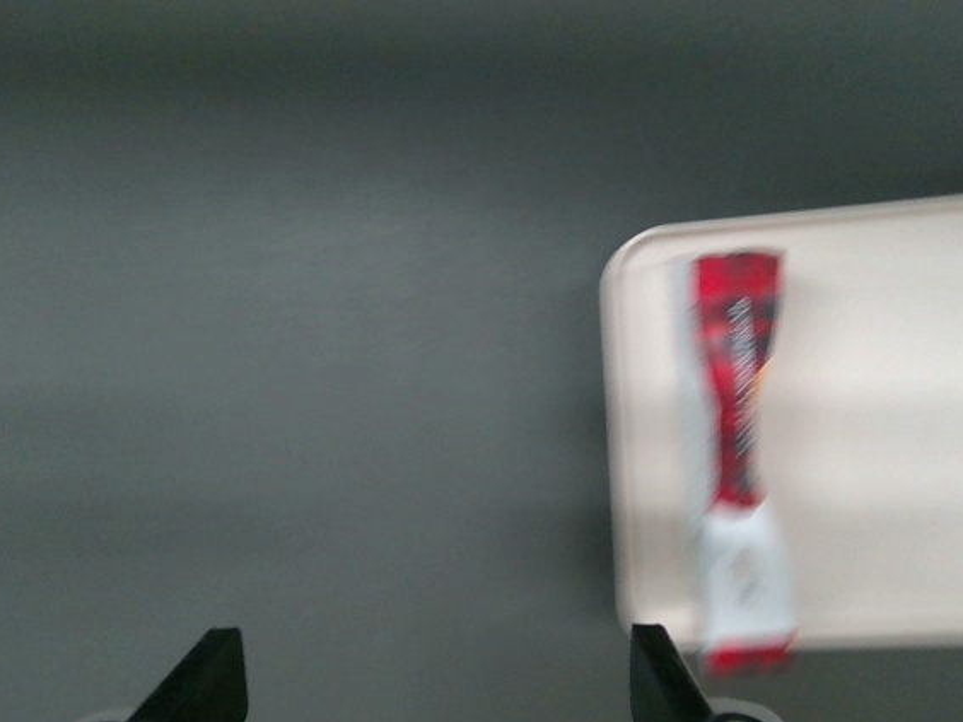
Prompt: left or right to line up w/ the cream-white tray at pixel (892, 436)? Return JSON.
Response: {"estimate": "right"}

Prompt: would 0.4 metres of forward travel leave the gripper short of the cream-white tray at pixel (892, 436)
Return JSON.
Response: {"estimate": false}

